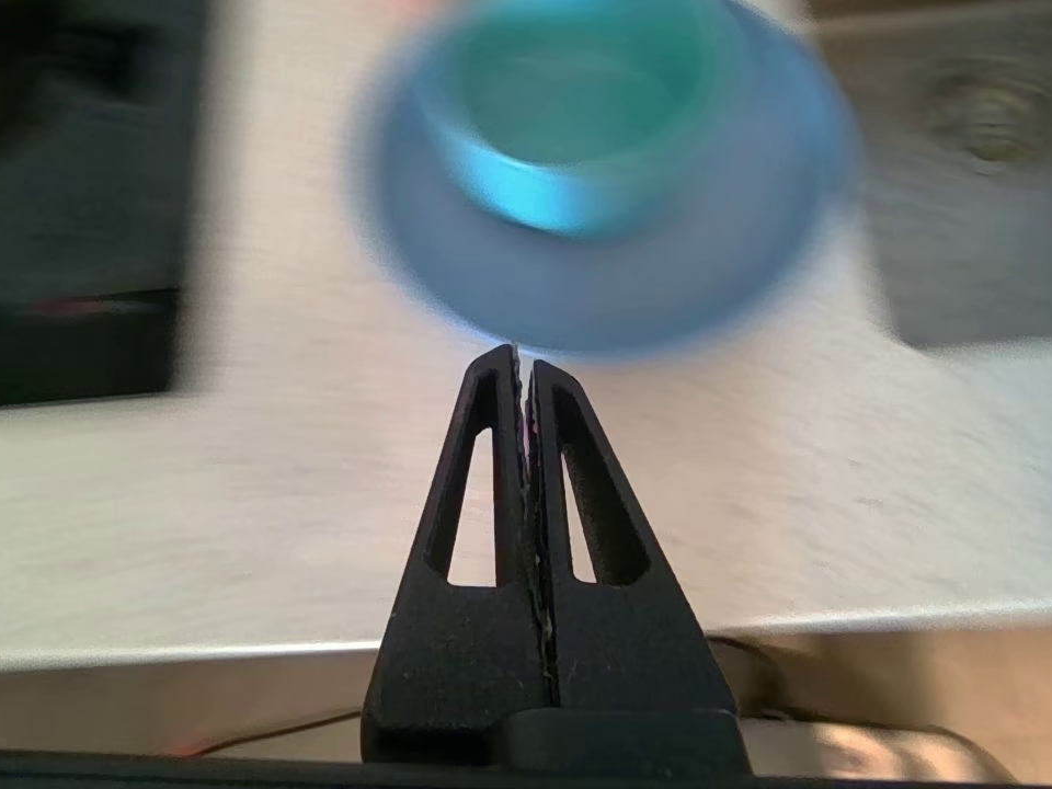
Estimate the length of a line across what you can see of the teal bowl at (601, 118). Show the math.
Real size ≈ 11.6 cm
Opposite edges: (424, 118), (713, 118)
Size in pixels = 713 − 424 = 289 px
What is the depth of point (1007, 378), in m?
0.284
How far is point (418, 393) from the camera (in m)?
0.307
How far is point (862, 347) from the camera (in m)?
0.293
